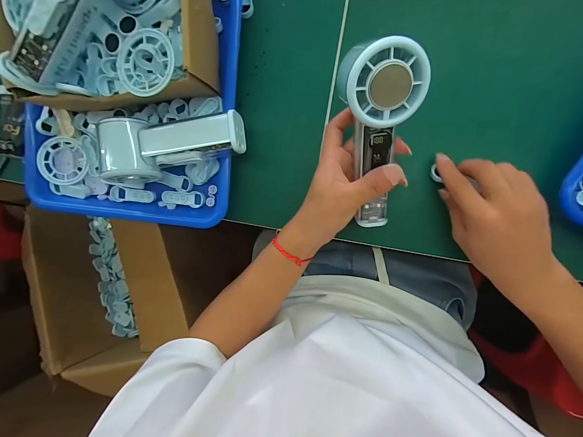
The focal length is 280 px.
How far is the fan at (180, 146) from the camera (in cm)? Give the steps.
Opposite edges: (98, 152), (246, 142)
True span ≈ 15.8 cm
Apparent span = √((246 − 98)² + (152 − 142)²) = 148 px
Distance = focal length × true span ÷ apparent span = 280 × 15.8 ÷ 148 = 29.9 cm
